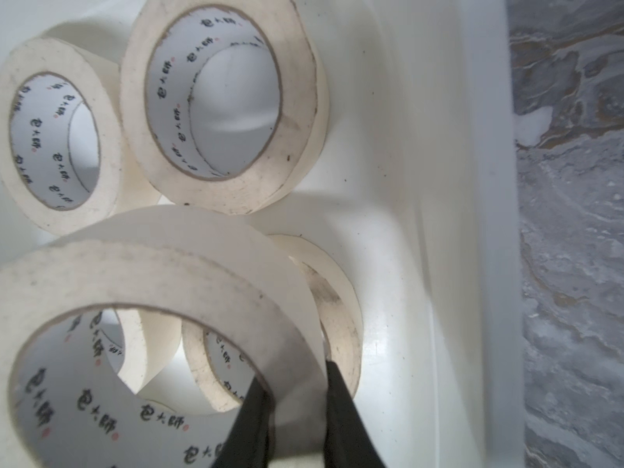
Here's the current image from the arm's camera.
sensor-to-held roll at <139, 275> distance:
0.06 metres.
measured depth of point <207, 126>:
0.17 metres.
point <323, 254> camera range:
0.17 metres.
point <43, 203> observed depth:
0.17 metres.
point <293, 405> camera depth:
0.07 metres.
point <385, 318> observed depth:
0.17 metres.
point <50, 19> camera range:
0.18 metres.
